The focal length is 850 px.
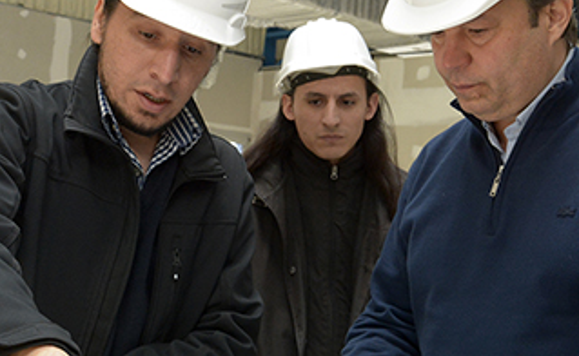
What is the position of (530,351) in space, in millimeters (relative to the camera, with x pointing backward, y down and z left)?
(-1288, 266, -371)

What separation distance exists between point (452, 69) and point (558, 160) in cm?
23

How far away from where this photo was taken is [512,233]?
53.7 inches

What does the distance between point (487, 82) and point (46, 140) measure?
2.41 feet

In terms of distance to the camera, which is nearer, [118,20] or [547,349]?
[547,349]

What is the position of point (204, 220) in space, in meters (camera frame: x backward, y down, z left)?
(-1.56, 0.08, 0.15)

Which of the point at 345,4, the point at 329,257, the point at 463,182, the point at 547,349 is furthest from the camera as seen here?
the point at 345,4

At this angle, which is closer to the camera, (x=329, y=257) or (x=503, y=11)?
(x=503, y=11)

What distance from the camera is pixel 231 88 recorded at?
9790mm

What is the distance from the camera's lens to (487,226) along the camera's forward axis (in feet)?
4.62

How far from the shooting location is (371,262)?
8.24 ft

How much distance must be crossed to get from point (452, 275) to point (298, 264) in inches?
42.6

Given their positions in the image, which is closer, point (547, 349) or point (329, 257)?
point (547, 349)

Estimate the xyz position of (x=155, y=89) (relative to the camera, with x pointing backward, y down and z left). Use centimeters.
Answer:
(-151, -15, 23)

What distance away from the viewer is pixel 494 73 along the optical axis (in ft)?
4.61

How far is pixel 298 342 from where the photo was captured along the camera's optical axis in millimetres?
2391

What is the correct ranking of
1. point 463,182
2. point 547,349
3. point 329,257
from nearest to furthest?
1. point 547,349
2. point 463,182
3. point 329,257

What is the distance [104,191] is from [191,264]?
21 centimetres

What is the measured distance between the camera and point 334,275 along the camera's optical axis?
2524 millimetres

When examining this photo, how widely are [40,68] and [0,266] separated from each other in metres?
7.57

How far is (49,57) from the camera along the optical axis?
8.32m

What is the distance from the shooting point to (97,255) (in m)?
1.43

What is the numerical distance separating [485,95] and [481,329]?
15.3 inches
